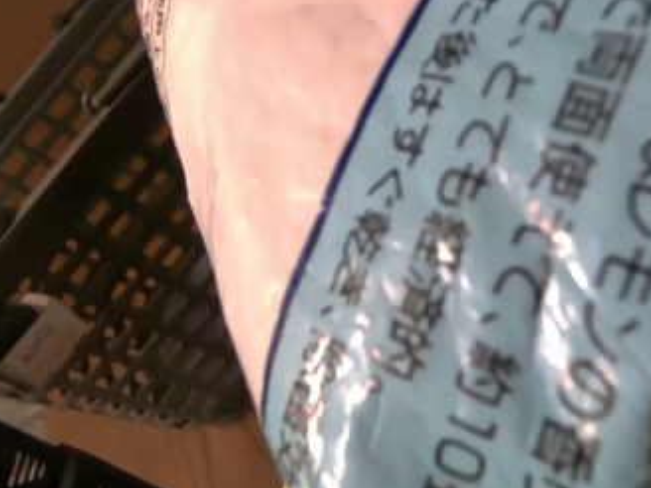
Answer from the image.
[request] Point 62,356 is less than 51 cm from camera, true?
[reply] Yes
